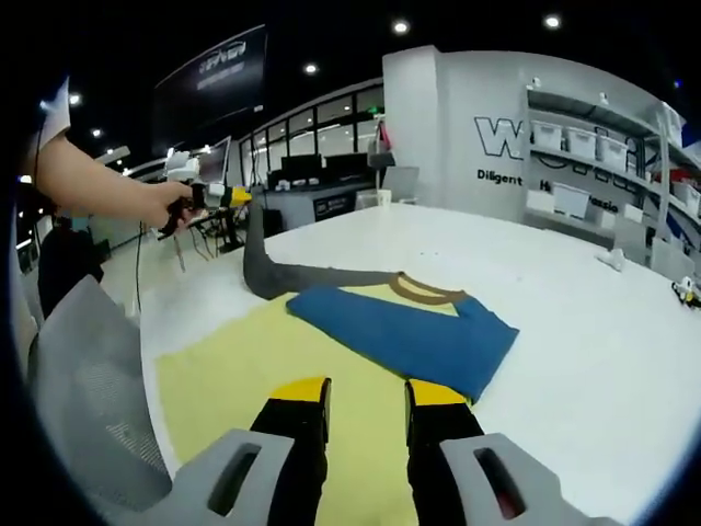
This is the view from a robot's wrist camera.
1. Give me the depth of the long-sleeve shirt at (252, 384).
21.8 cm
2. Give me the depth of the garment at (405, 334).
28.3 cm
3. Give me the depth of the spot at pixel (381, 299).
36.0 cm
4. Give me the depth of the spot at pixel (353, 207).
261.2 cm
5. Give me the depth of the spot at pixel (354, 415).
18.8 cm
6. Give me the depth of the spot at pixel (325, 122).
383.6 cm
